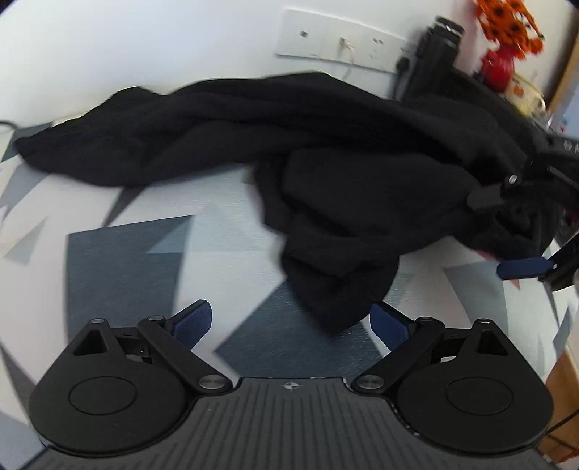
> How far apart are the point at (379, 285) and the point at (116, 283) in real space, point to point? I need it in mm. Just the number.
191
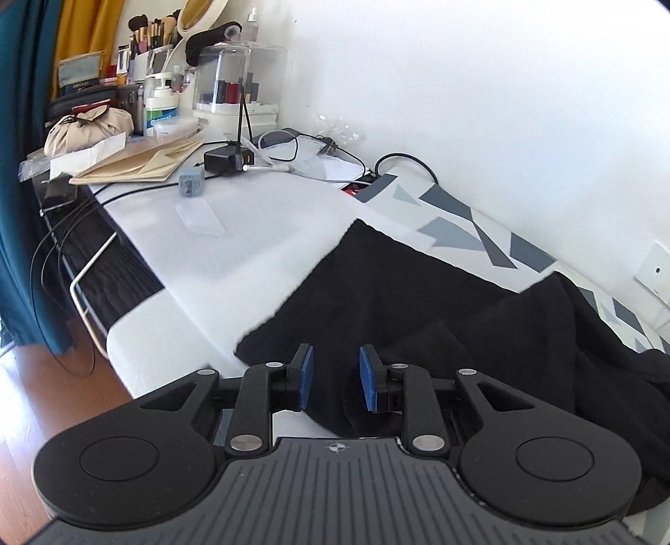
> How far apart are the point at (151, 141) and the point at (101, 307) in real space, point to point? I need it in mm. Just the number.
426
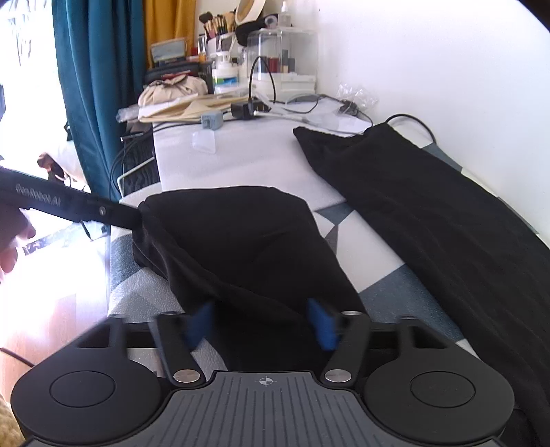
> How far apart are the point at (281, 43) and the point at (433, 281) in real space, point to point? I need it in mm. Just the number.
735
